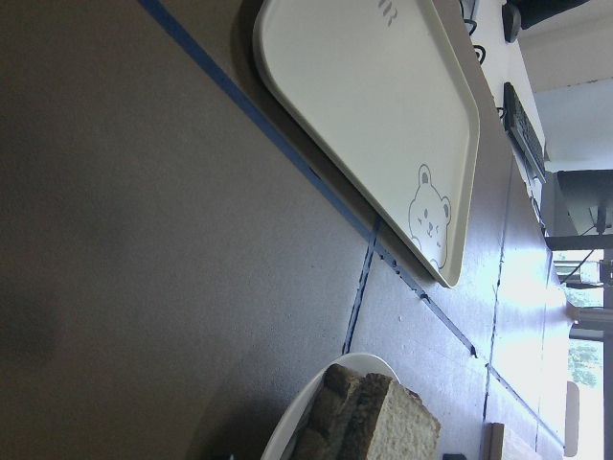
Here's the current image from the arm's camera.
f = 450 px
The z-distance from the camera to the spot at (314, 127) is 0.295 m.
The 3D distance between the spot at (415, 189) and the spot at (432, 206) comes to 0.048 m.
From the camera's viewpoint, the closer of the spot at (382, 254) and the spot at (225, 304) is the spot at (225, 304).
The distance from the spot at (314, 127) to the spot at (503, 294) is 0.562 m.
